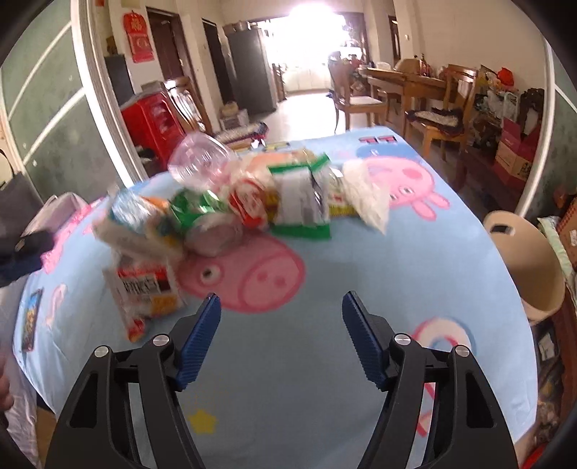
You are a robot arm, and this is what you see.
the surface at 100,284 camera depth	26.0cm
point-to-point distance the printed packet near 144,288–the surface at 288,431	18.4cm
